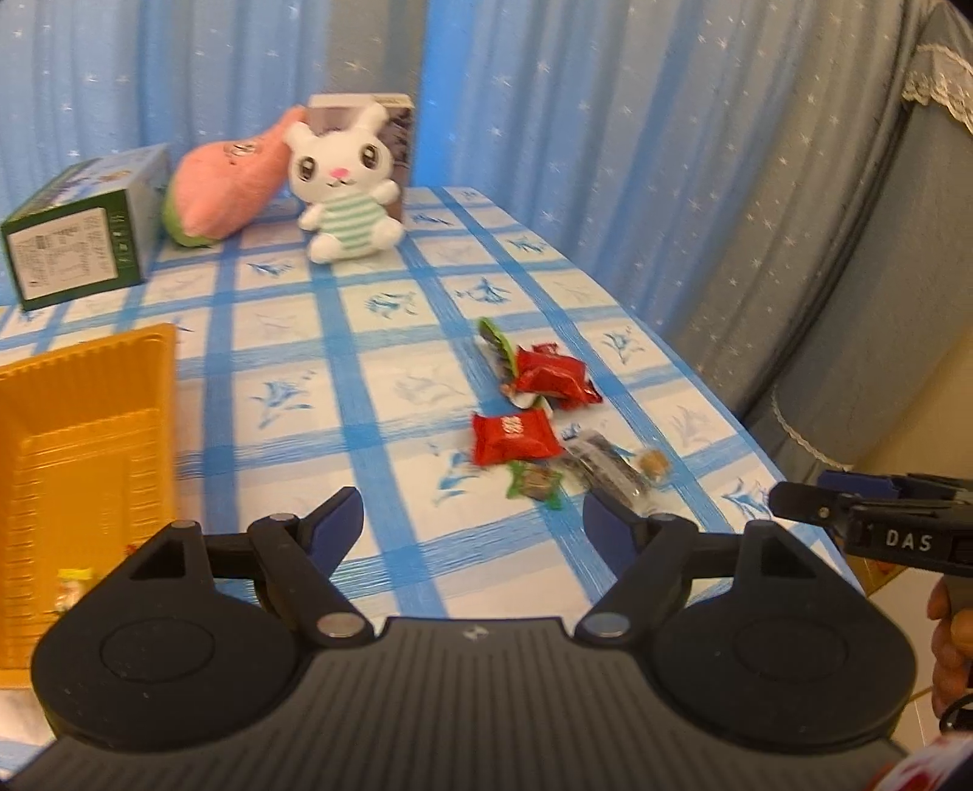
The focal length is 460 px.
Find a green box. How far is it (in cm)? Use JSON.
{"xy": [103, 215], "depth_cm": 36.4}
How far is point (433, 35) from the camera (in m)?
0.619
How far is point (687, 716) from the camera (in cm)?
4.0
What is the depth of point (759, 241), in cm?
98.5
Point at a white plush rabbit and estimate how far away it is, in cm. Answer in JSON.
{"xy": [339, 171], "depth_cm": 46.1}
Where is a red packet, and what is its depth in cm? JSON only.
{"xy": [525, 435], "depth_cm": 33.7}
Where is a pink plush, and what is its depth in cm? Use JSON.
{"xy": [224, 182], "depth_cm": 47.0}
